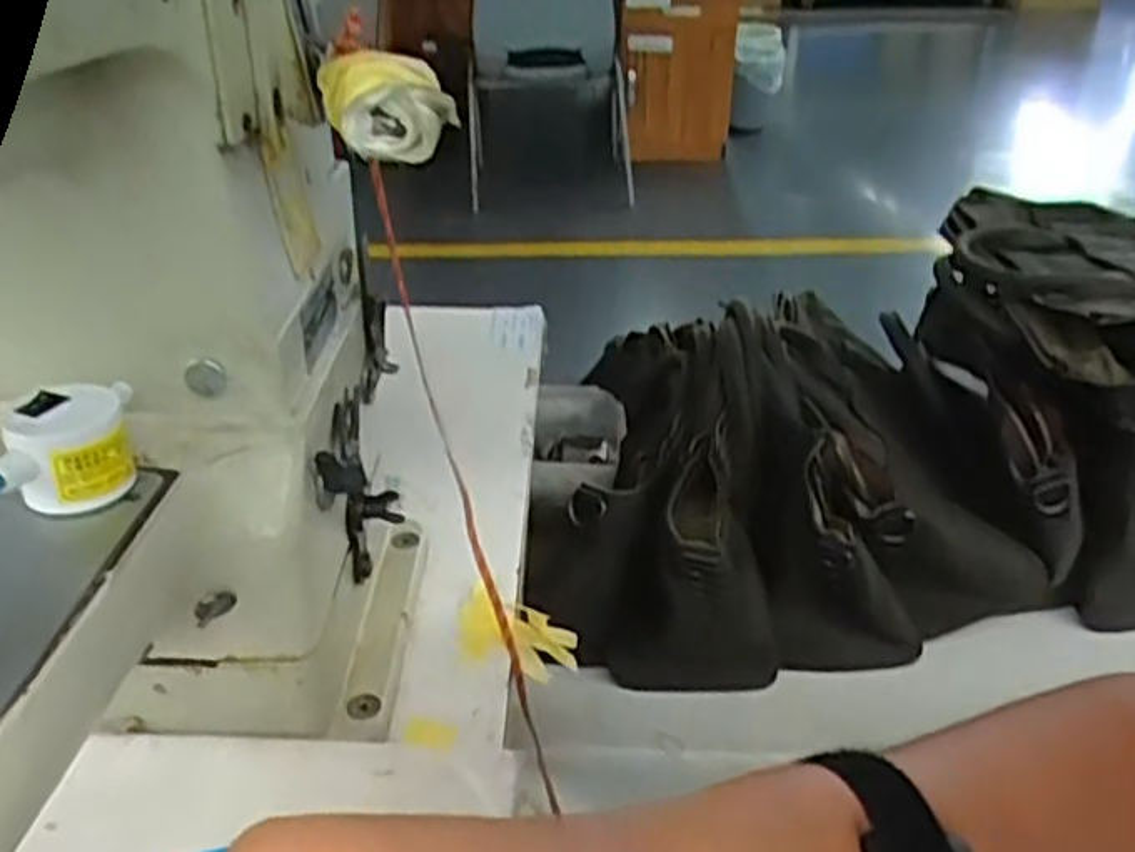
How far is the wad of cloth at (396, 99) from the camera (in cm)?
32.9
